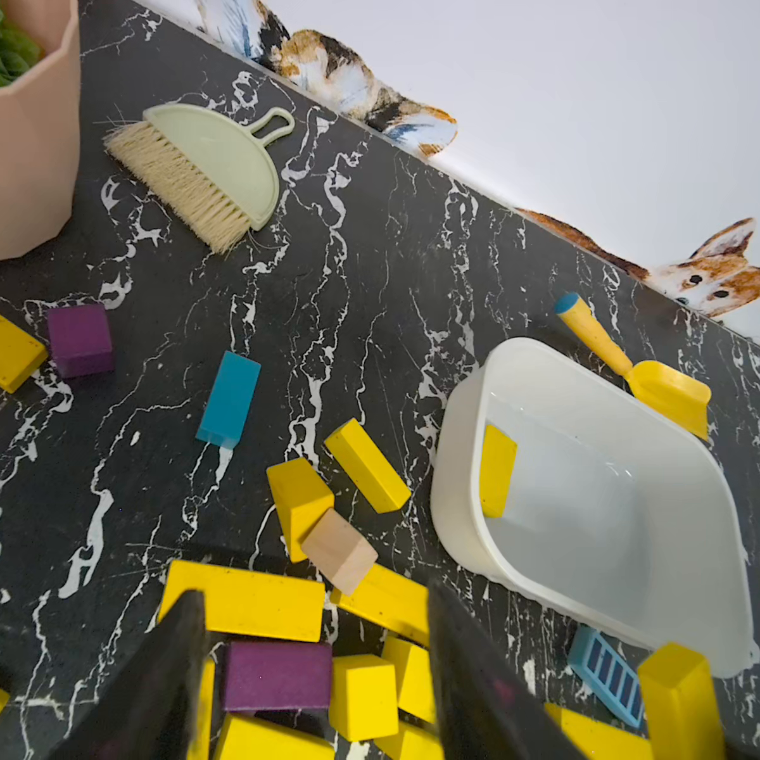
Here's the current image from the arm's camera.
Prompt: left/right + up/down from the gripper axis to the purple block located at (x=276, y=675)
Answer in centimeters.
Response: 2.3 to the left; 15.1 down

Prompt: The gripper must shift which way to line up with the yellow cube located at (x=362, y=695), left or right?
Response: right

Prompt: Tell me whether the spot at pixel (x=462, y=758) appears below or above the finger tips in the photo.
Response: below

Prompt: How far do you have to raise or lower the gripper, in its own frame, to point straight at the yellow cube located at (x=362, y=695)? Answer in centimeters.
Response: 15.8 down

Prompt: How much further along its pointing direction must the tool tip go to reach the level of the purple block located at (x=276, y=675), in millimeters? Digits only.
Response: 71

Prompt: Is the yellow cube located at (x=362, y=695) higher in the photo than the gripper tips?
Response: no

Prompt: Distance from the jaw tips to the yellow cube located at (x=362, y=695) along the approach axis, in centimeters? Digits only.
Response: 6.6

